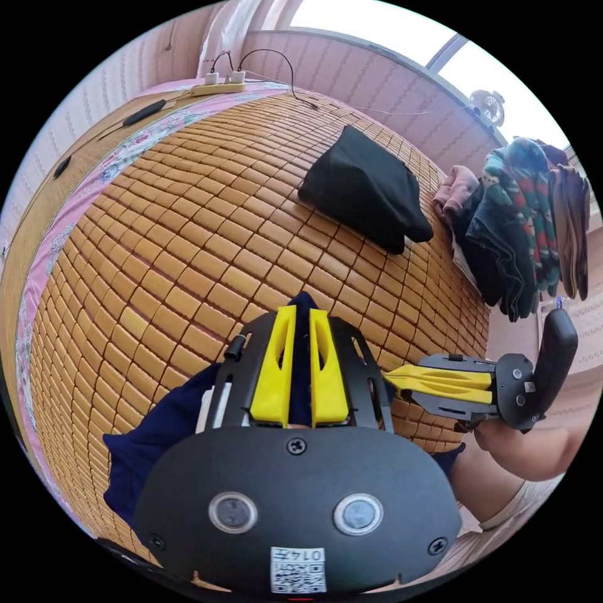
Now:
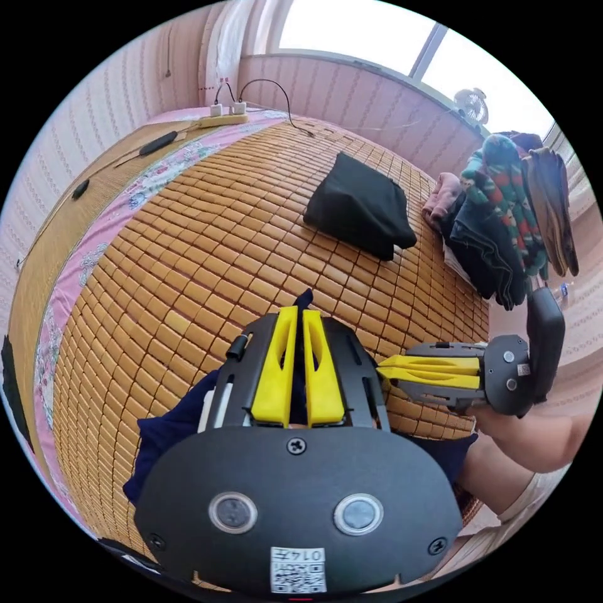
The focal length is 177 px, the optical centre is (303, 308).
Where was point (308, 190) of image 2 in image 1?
[306, 161]
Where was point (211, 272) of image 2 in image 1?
[176, 257]
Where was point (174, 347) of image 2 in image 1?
[131, 353]
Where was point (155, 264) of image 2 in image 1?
[114, 247]
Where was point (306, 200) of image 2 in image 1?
[304, 171]
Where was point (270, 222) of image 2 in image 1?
[256, 195]
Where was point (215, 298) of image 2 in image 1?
[179, 292]
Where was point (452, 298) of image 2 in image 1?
[458, 302]
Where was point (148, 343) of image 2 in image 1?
[105, 347]
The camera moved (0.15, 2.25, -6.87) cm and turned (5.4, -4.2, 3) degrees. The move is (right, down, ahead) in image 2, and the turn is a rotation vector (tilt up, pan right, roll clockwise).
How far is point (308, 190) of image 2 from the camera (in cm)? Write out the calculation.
In image 1: (306, 161)
Lens distortion: too large to triangulate
Depth by eye ≈ 38.6 cm
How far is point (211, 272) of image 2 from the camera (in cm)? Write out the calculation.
In image 1: (176, 257)
Lens distortion: too large to triangulate
Depth by eye ≈ 28.5 cm
